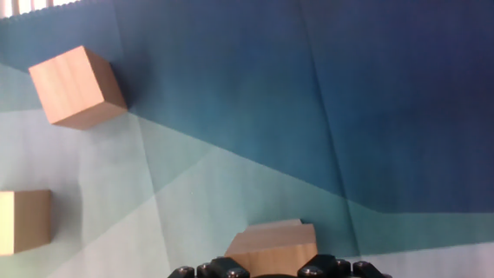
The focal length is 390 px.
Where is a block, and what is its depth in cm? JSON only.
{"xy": [74, 78], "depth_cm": 38.5}
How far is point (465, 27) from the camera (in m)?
0.44
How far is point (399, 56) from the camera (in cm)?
44.2
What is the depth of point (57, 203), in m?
0.44
